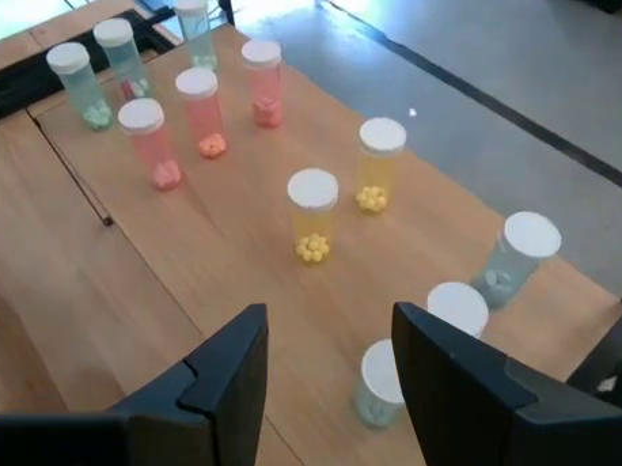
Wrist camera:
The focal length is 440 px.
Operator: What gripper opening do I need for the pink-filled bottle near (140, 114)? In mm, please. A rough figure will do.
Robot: 23 mm.
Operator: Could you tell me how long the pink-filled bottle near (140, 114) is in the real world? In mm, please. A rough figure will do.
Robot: 64 mm.
